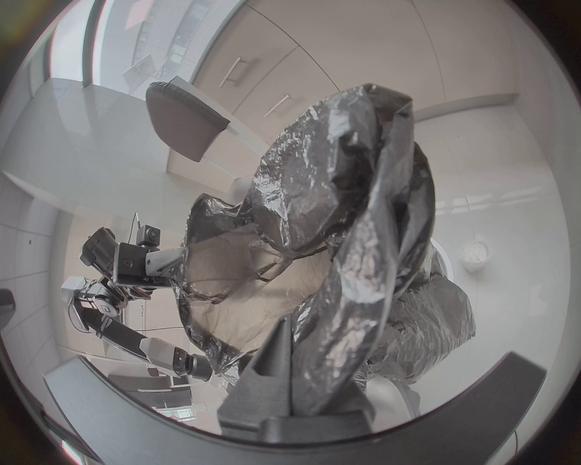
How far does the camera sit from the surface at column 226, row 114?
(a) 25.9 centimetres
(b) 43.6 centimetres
(a)
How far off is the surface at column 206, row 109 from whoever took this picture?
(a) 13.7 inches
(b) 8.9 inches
(b)
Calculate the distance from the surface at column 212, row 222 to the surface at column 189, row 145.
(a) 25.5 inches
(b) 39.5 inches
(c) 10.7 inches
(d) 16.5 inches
(d)
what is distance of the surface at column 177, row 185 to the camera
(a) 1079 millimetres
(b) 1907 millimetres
(a)
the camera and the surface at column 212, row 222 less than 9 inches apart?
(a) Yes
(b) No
(a)
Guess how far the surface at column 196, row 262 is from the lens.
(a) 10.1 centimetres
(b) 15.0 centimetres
(b)
